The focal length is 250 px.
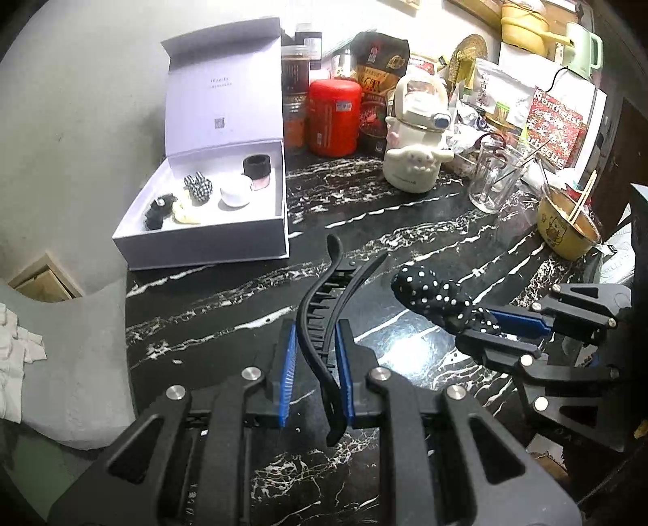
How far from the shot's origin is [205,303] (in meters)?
0.25

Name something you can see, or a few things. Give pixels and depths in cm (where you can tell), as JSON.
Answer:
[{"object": "yellow bowl", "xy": [567, 227]}, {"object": "checked scrunchie", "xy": [199, 187], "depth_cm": 35.7}, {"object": "black banana hair clip", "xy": [324, 324], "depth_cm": 12.7}, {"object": "clear glass", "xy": [492, 178]}, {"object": "black hair tie", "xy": [256, 165]}, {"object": "open white gift box", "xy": [203, 239], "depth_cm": 25.4}]

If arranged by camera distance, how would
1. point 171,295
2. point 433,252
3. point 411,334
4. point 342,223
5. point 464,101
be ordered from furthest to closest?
point 464,101 → point 342,223 → point 433,252 → point 171,295 → point 411,334

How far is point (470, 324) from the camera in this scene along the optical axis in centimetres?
12.2

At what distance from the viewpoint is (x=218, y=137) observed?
1.234 ft

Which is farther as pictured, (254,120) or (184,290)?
(254,120)

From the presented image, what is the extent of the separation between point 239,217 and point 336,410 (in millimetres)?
294

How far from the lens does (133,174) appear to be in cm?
47.8

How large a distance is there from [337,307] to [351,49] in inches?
23.63

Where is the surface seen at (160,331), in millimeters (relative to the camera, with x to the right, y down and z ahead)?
(-165, 77, 219)

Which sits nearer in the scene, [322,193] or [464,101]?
[322,193]

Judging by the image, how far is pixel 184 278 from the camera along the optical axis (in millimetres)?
267

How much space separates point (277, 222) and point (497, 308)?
212 millimetres

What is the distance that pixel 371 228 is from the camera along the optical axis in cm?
32.9

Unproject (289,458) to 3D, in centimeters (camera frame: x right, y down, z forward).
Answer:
(-2.1, 15.8, 14.9)

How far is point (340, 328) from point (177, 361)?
0.601 ft

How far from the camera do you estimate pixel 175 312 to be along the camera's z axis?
0.773 feet

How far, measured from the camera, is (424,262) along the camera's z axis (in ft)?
0.94
